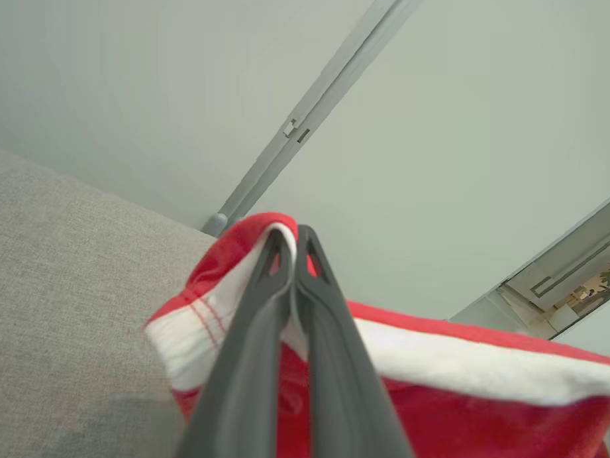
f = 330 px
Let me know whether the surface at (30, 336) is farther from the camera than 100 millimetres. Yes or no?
Yes.

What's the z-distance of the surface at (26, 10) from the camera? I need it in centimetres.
Approximately 39.1 centimetres.

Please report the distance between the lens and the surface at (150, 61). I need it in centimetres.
Approximately 47.5 centimetres.

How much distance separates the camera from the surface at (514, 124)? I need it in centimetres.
Approximately 75.7 centimetres.

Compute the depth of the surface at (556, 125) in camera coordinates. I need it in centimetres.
Approximately 79.2 centimetres.

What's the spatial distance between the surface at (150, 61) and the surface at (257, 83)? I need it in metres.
Approximately 0.175 metres.

